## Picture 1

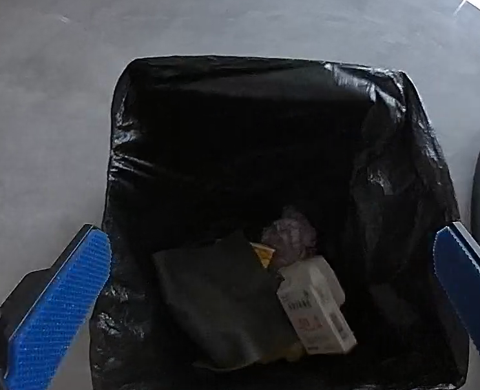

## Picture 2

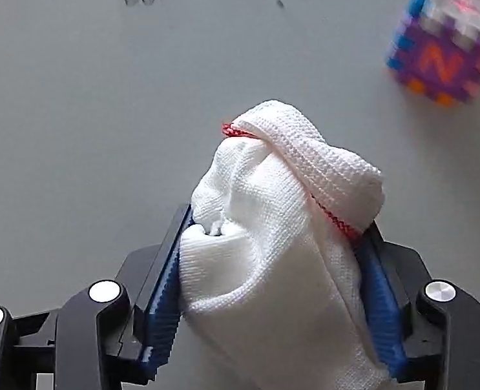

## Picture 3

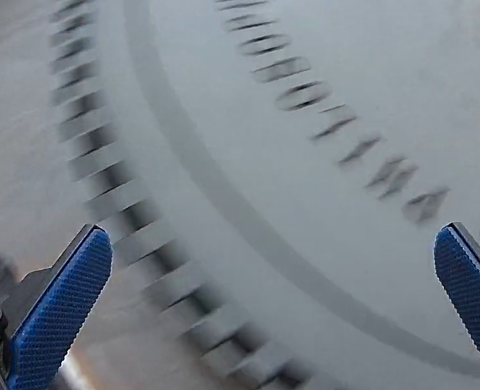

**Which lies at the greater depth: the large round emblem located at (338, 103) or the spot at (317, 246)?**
large round emblem located at (338, 103)

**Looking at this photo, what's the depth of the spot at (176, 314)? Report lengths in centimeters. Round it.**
15

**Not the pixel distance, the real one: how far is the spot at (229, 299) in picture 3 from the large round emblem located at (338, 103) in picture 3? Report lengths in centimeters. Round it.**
11

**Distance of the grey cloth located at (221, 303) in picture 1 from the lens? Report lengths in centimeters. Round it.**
44

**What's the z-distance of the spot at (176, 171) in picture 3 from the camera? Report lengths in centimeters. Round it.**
18

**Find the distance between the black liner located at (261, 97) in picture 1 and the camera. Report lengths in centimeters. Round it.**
38

